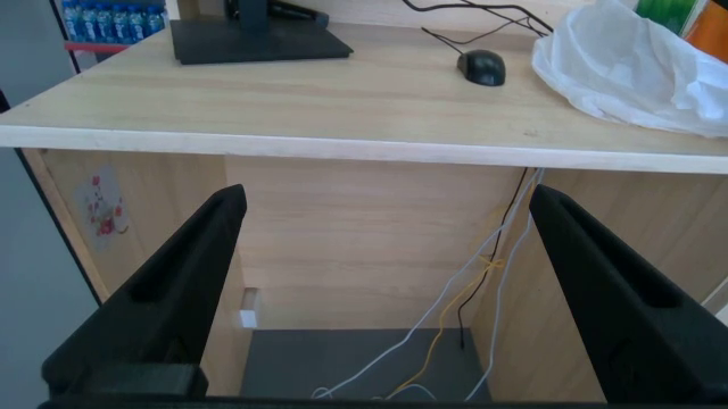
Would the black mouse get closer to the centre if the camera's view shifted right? Yes.
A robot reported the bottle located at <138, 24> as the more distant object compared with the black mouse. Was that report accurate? Yes.
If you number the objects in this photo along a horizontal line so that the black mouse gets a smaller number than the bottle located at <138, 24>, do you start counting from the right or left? Right.
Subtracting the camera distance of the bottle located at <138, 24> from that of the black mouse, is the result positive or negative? Negative.
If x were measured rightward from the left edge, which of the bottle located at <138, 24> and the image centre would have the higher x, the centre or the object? The centre.
